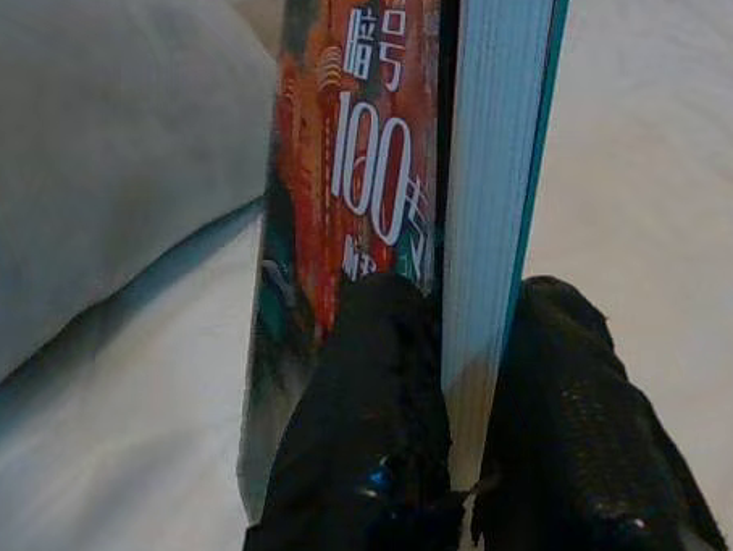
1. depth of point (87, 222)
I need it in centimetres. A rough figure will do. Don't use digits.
thirty-four centimetres
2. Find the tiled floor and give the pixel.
tiled floor not found
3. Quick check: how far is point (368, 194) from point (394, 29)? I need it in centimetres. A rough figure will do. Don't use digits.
three centimetres
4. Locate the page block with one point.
(511, 71)
